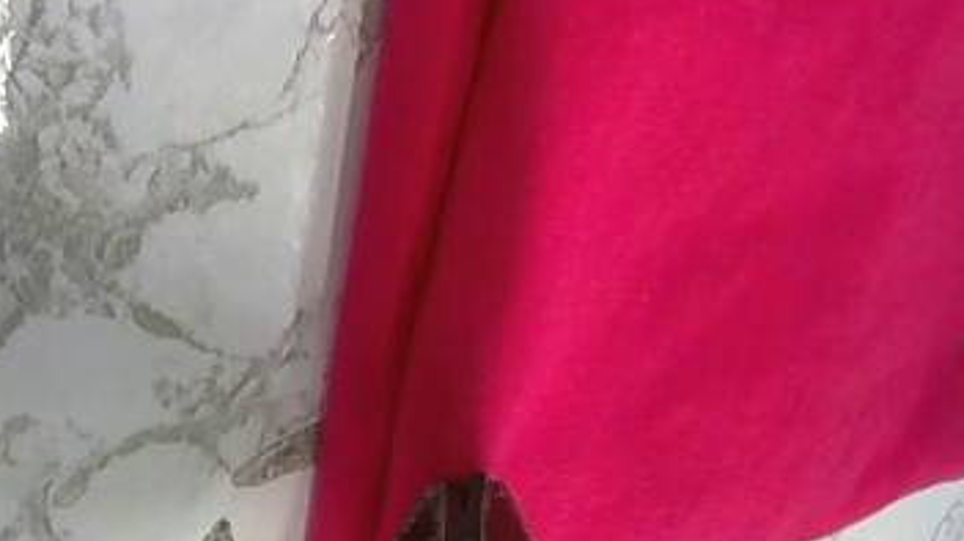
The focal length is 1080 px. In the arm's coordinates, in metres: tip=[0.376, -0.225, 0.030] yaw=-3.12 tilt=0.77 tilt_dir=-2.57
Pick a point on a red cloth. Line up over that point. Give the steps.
Red cloth: pixel (784, 17)
Where the gripper would land: (406, 465)
Gap right in the picture ≈ 0.073 m
Gap up in the picture ≈ 0.054 m
Picture right, in the arm's axes = (cos(yaw), sin(yaw)) = (cos(-3.12), sin(-3.12)) = (-1.000, -0.022)
Picture up, in the arm's axes = (-sin(yaw), cos(yaw)) = (0.022, -1.000)
Move = gap right × picture right + gap up × picture up = 0.073 × (-1.000, -0.022) + 0.054 × (0.022, -1.000) = (-0.072, -0.056) m
New position = tip + move = (0.376, -0.225) + (-0.072, -0.056) = (0.304, -0.281) m
Distance to move = √((-0.072)² + (-0.056)²) = 0.091 m
Lined up to begin with (within 0.02 m)? 0.091 ≥ 0.02, so no
